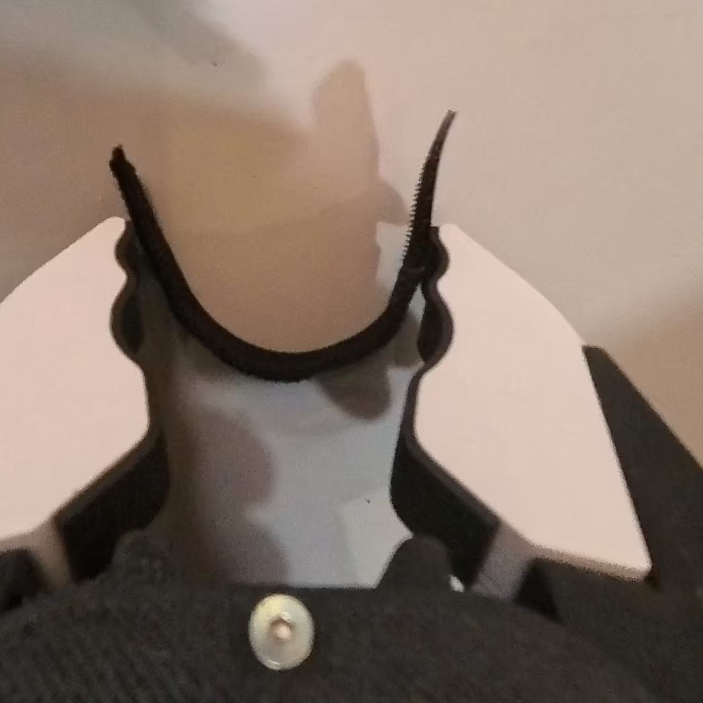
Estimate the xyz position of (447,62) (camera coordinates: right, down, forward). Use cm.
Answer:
(2.7, -8.5, 15.1)

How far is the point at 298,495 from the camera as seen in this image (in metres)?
0.154

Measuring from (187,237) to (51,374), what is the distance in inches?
2.91

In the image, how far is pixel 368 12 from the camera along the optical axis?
0.480ft

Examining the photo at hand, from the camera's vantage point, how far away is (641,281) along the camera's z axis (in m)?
0.163

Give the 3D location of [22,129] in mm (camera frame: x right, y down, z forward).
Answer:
(-93, -63, 135)

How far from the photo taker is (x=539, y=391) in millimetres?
88

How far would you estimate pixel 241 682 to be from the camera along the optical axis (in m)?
0.052

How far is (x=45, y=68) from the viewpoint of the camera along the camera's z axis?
0.134 metres

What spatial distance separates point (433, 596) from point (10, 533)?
4.6cm

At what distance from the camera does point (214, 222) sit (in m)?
0.145

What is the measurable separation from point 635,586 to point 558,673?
0.017m

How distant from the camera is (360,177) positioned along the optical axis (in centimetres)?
15.0

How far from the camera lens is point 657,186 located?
0.532 feet

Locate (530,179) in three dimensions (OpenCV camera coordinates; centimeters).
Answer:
(5.0, -5.1, 15.7)
